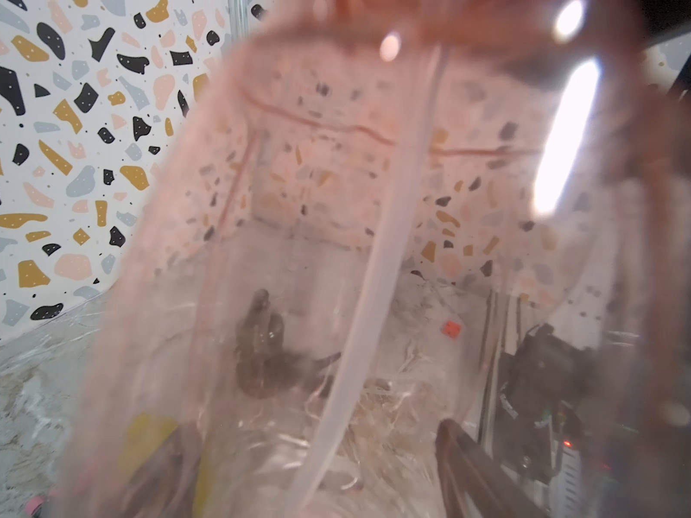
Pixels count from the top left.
[request] Check which of pixel (138,236) and pixel (450,244) is farther from the camera.
[A] pixel (450,244)
[B] pixel (138,236)
[reply] A
[request] Check which of pixel (10,401) and pixel (166,85) is farther from the camera.
[A] pixel (10,401)
[B] pixel (166,85)
[reply] B
[request] Check which of pixel (141,119) and pixel (17,85) is farther from the camera.
[A] pixel (141,119)
[B] pixel (17,85)
[reply] A
[request] Distance of pixel (453,237) from the lens?
[A] 0.291 m
[B] 0.411 m
[C] 0.580 m
[D] 0.207 m
[reply] C
